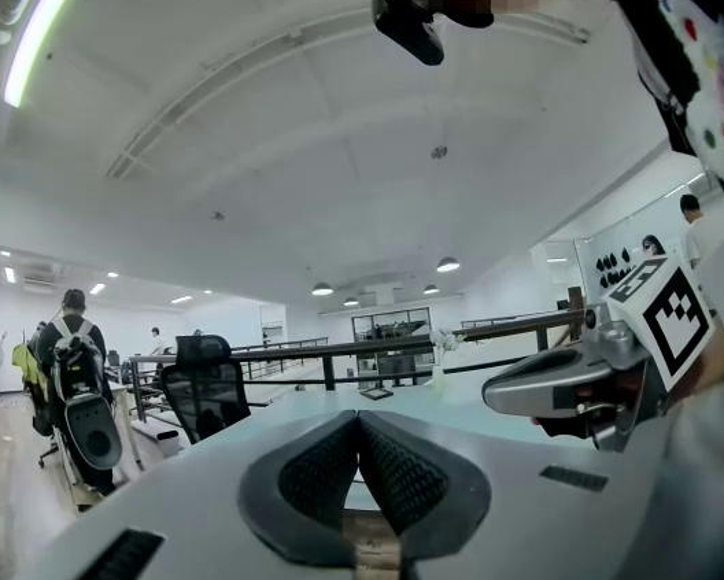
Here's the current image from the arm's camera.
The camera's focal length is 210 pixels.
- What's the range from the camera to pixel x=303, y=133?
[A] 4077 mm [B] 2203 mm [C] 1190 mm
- B
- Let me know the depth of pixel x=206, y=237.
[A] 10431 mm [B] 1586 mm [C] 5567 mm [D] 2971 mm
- D
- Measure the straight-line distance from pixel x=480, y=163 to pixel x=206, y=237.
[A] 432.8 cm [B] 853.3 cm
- A
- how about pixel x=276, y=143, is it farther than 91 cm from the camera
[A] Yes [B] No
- A
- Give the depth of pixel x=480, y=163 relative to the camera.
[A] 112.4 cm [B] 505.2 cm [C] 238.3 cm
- C
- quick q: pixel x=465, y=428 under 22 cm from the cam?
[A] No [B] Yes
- A
